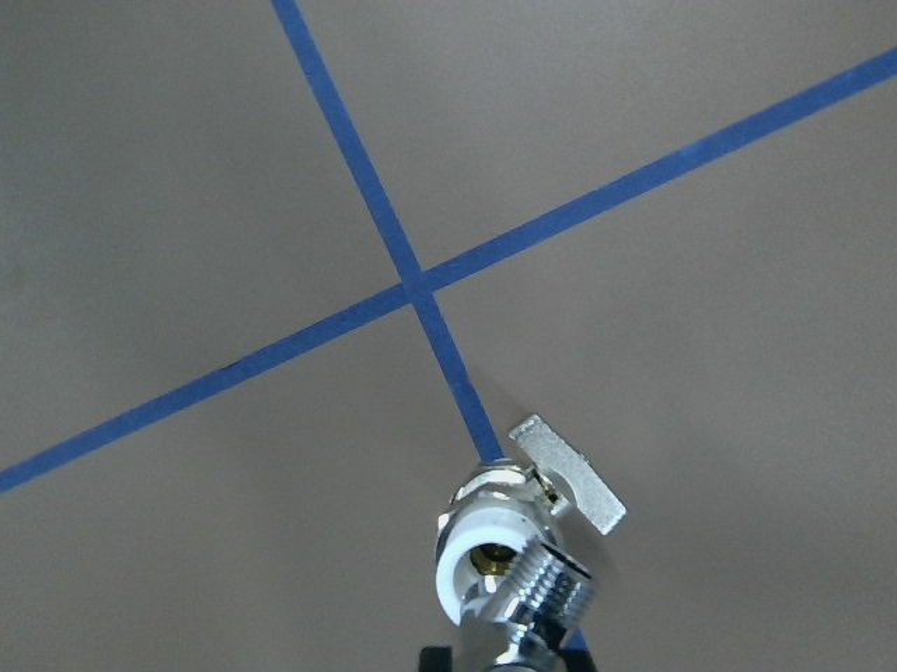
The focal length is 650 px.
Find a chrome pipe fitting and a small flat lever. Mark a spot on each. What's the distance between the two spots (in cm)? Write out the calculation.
Chrome pipe fitting: at (548, 597), depth: about 15.1 cm
Small flat lever: at (569, 478), depth: about 22.5 cm
Gap in the image plane: about 2.2 cm
Depth gap = 22.5 - 15.1 = 7.4 cm
Total distance = sqrt(gap in the image plane^2 + depth gap^2) = sqrt(2.2^2 + 7.4^2) = 7.7 cm
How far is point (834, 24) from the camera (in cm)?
25.8
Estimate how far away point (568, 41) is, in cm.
27.4
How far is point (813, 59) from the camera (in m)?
0.260
